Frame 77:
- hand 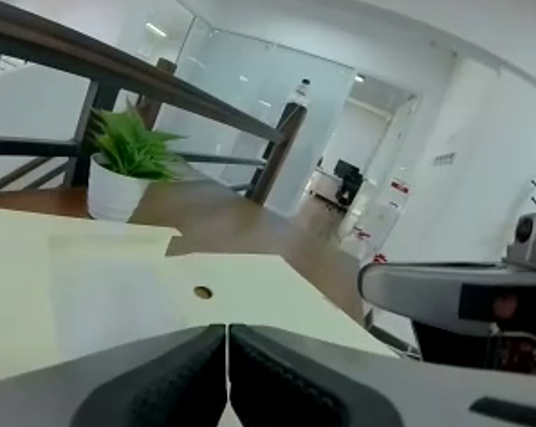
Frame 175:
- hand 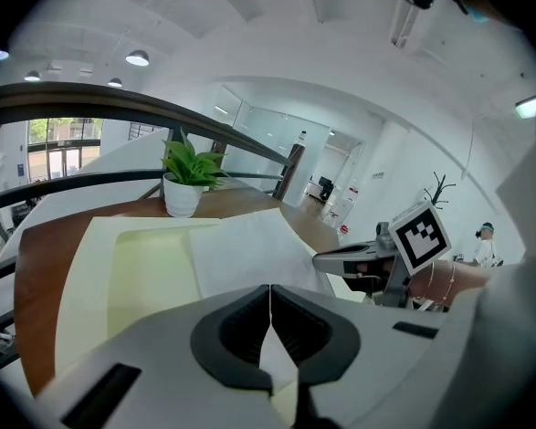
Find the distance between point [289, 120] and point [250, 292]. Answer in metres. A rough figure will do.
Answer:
4.2 metres.
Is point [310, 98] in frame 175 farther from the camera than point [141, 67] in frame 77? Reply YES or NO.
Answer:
YES.
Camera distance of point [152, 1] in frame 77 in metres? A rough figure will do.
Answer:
2.6 metres.
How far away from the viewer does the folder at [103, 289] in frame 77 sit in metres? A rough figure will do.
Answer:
0.3 metres.
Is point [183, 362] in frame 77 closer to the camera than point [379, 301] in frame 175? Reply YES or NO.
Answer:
YES.
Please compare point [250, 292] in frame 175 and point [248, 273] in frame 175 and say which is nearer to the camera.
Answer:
Point [250, 292] in frame 175.
